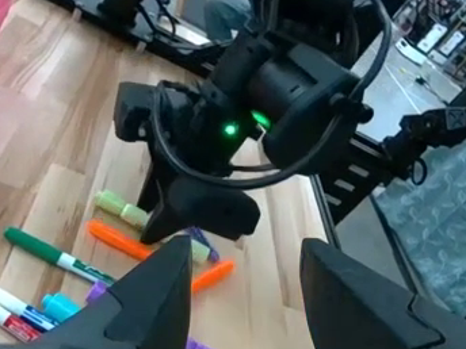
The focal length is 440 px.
(1) Is the claw hovering to the left of the blue marker located at (16, 307)? Answer yes or no.
Solution: No
(2) If we drive the gripper forward 7 cm, do the fingertips go past the point where they'd be even with the blue marker located at (16, 307)? Answer yes or no.
Solution: No
(3) Considering only down and up in the image, which one backs the gripper off from the blue marker located at (16, 307)?
Solution: Up
